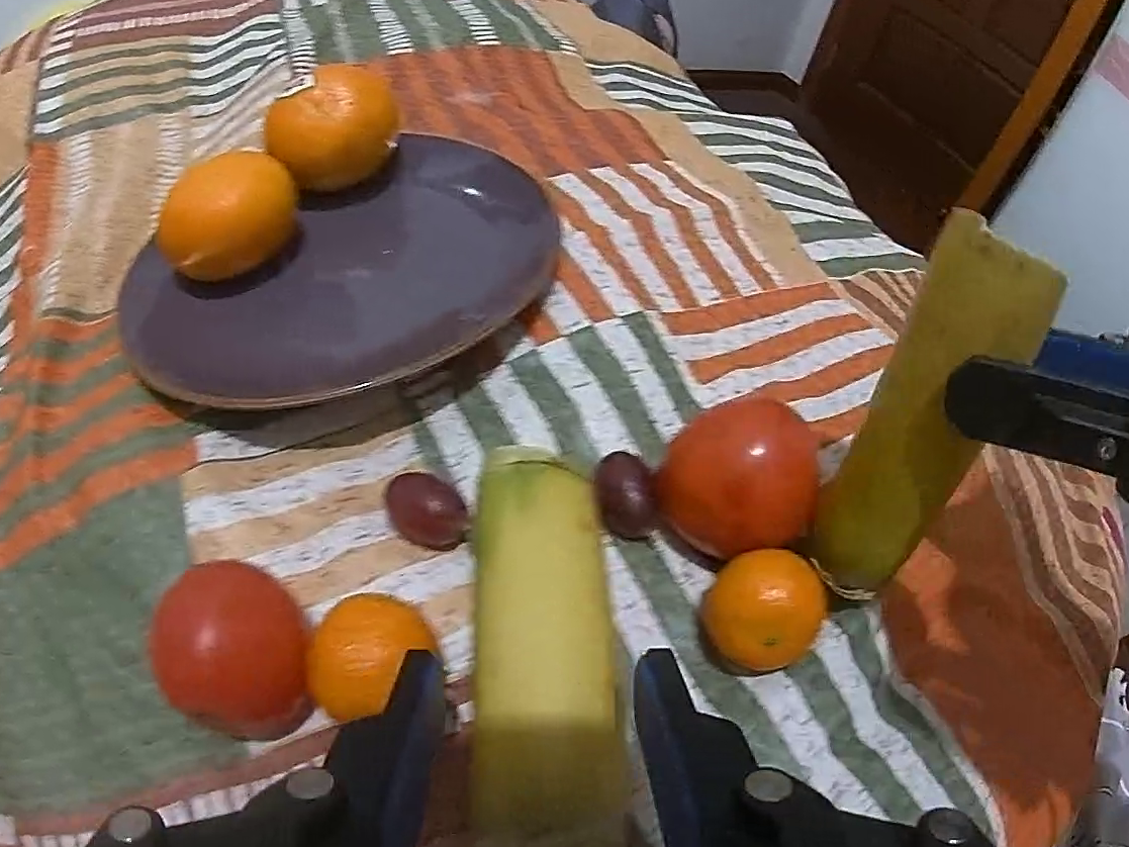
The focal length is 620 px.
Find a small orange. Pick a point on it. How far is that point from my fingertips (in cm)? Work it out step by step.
Where the fingertips would meet: pixel (542, 671), depth ≈ 13.1 cm
Small orange: pixel (762, 613), depth ≈ 15.7 cm
Ahead = object depth - fingertip depth = 15.7 - 13.1 = 2.6 cm
Right of the fingertips ≈ 5.9 cm
Down from the fingertips ≈ -0.7 cm
Distance = √(ahead² + right² + down²) = √(2.6² + 5.9² + (-0.7)²) = 6.5 cm
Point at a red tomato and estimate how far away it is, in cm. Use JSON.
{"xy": [228, 631], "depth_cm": 13.3}
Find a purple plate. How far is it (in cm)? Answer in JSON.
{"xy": [402, 270], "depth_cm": 24.1}
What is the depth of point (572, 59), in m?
0.38
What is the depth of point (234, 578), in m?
0.14
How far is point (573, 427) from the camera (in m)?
0.21
